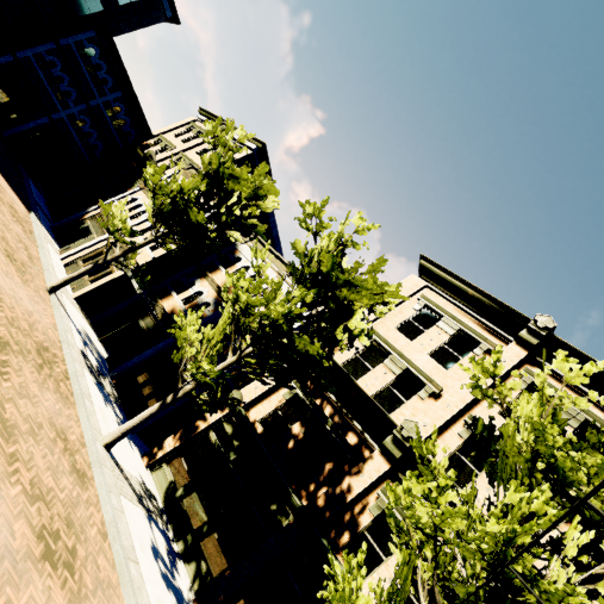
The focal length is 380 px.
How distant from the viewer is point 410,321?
17.1 meters

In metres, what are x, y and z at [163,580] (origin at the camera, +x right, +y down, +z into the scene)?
(-3.49, 6.99, 9.66)

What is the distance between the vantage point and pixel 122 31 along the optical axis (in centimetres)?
2649

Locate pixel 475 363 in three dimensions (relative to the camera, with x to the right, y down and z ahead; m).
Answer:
(4.13, 1.47, 9.41)

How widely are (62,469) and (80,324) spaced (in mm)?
9680

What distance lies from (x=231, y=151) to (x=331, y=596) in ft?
49.5

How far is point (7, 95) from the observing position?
83.3 feet

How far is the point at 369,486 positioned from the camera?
12.7 m

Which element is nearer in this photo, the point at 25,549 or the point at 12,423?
the point at 25,549

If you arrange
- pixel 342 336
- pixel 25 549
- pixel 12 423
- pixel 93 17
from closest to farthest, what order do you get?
1. pixel 25 549
2. pixel 12 423
3. pixel 342 336
4. pixel 93 17

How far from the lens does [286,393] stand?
50.3 ft

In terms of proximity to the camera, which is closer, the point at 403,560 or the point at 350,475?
the point at 403,560

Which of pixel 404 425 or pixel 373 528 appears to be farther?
pixel 404 425

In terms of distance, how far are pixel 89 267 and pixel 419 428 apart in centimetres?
1389

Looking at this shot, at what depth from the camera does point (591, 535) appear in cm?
645

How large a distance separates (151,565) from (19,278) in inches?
375

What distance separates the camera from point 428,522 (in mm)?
7065

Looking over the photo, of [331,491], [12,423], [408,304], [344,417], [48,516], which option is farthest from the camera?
[408,304]

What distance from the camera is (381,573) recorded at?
1117 centimetres

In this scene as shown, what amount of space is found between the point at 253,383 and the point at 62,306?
325 inches

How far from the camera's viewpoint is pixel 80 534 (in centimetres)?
728

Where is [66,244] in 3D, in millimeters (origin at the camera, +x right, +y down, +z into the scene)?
(-14340, -3480, 22293)

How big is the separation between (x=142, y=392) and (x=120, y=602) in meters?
9.16
